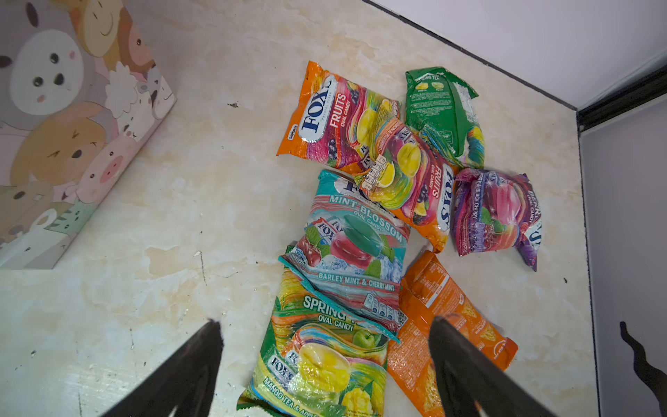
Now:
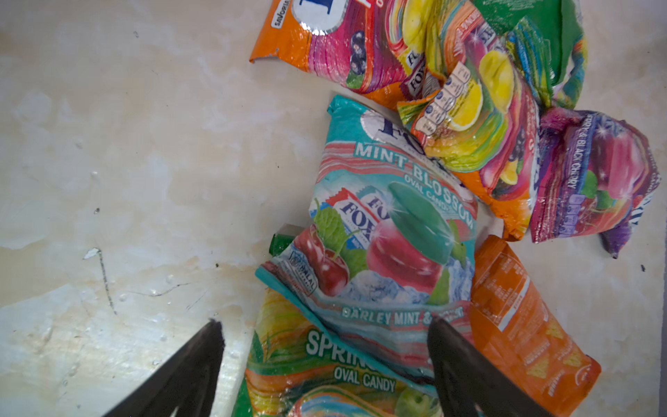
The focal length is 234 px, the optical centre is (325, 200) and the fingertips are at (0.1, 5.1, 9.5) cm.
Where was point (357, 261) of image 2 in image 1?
[325, 249]
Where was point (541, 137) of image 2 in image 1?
[458, 187]
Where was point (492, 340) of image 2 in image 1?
[422, 313]
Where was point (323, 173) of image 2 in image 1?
[312, 211]
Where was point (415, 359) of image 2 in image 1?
[357, 303]
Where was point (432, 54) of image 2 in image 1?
[371, 148]
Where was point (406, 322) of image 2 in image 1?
[351, 282]
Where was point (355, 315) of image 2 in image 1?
[325, 277]
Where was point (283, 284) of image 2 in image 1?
[291, 264]
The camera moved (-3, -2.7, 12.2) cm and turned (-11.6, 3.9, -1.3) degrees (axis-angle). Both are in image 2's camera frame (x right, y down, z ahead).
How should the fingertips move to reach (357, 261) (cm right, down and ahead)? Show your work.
Same point in image 1: (325, 249)
Lens distortion: small
With the camera's turn undone = (325, 249) rotated by (11.6, -3.9, 1.3) degrees = (309, 201)
Disparity in y = 201 − 261 = -60 px
Pixels from centre = 201 − 200 = 1 px
Depth = (focal length × move down − pixels from centre × move ahead) / disparity = (234 × (-2.7) − 1 × 12.2) / (-60) = (-631.8 − 12.2) / (-60) = -644 / (-60) = 10.7 cm
Right of the camera ≈ 1.5 cm
Down from the camera ≈ 2.6 cm
From the fingertips = (right, down, depth) − fingertips = (1.5, 2.6, 10.7) − (0.1, 5.1, 9.5) = (1.4, -2.5, 1.2) cm
Between the fingers? no
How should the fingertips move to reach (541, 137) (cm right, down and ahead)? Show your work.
Same point in image 1: (458, 187)
Lens distortion: small
With the camera's turn undone = (458, 187) rotated by (11.6, -3.9, 1.3) degrees = (442, 142)
Disparity in x = 442 − 541 = -99 px
Pixels from centre = 442 − 325 = 117 px
Depth = (focal length × move right − pixels from centre × move ahead) / disparity = (234 × (-3) − 117 × 12.2) / (-99) = (-702 − 1427.4) / (-99) = -2129.4 / (-99) = 21.5 cm
Right of the camera ≈ 20.0 cm
Down from the camera ≈ -5.4 cm
From the fingertips = (right, down, depth) − fingertips = (20.0, -5.4, 21.5) − (0.1, 5.1, 9.5) = (19.9, -10.5, 12.0) cm
Between the fingers? no
